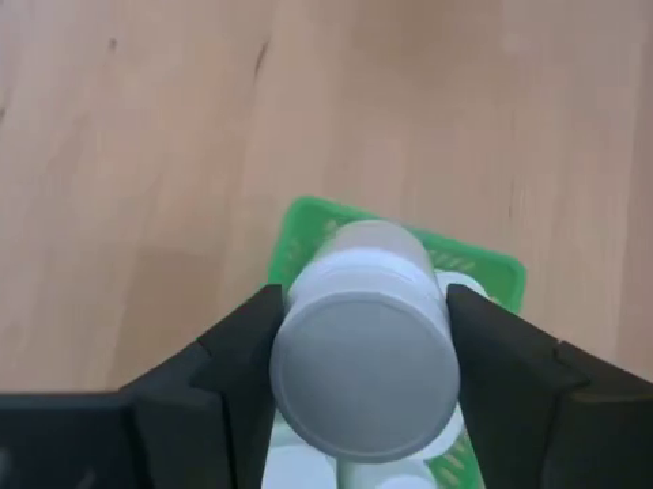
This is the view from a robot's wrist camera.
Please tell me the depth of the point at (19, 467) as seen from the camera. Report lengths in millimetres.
It's roughly 35 mm from the lens.

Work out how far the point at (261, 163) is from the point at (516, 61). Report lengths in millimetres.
About 176 mm.

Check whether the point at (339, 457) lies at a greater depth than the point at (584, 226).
no

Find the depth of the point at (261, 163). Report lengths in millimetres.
260 mm, roughly.

